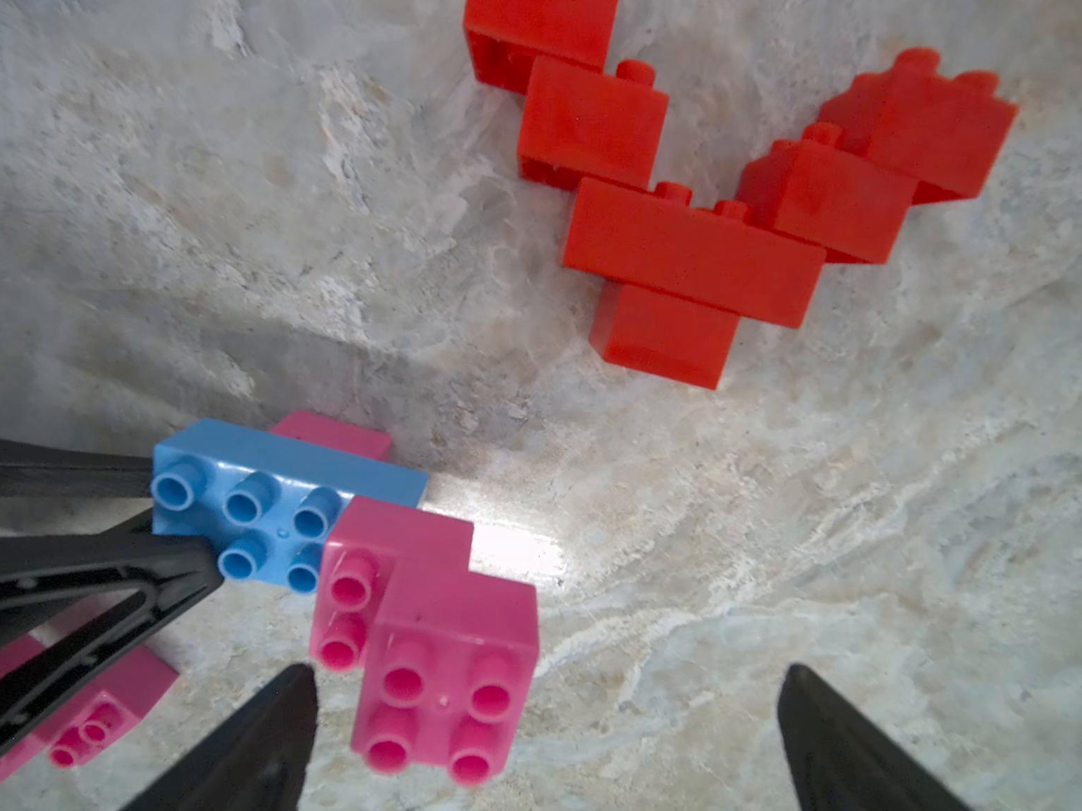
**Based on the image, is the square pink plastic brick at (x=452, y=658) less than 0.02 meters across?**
no

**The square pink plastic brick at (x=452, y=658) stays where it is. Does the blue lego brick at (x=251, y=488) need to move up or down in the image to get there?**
down

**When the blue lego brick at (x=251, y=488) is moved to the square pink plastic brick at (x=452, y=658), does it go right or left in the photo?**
right

